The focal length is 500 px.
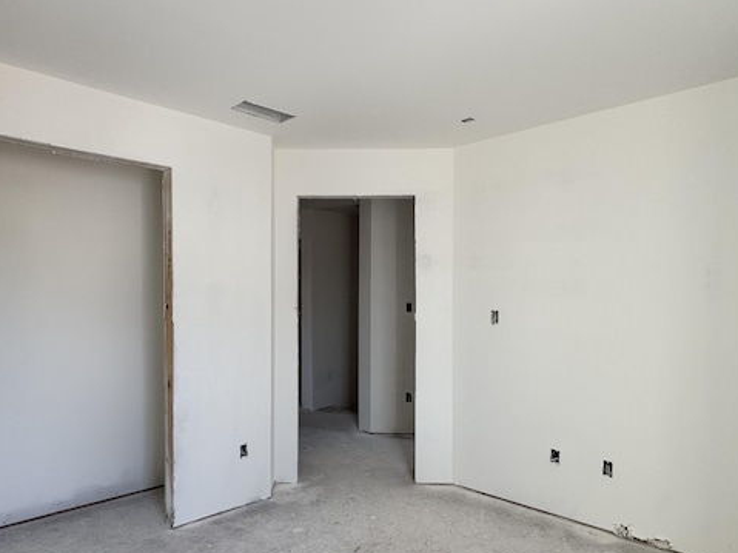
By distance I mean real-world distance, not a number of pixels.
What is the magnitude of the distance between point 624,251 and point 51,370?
12.2 feet

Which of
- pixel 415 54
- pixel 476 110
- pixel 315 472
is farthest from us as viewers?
pixel 315 472

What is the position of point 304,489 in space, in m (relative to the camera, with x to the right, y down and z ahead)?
(-0.49, 1.59, 3.66)

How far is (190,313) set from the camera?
3151mm

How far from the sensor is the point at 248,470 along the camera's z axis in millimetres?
3417

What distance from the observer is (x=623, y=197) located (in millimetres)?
3124

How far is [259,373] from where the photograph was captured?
3.53 metres

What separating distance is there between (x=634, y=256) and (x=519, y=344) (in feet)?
2.97

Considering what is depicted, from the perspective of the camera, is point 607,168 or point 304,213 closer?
point 607,168

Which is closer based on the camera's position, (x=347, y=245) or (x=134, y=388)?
(x=134, y=388)

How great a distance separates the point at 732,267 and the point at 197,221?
3039 mm

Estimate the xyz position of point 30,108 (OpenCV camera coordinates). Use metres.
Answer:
(-1.70, -0.84, 2.48)

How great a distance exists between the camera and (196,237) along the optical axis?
3203 mm

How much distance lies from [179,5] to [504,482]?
3.42 metres

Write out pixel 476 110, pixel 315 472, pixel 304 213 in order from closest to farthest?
pixel 476 110, pixel 315 472, pixel 304 213

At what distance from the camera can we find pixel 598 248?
127 inches

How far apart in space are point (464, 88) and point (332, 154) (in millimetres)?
1369

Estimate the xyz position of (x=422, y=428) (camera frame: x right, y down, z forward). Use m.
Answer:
(0.41, 1.18, 3.87)

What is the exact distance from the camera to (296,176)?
12.8 feet

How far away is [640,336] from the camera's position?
119 inches

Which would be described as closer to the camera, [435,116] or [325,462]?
[435,116]

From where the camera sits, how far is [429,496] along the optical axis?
141 inches

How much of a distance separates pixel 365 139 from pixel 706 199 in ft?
6.84
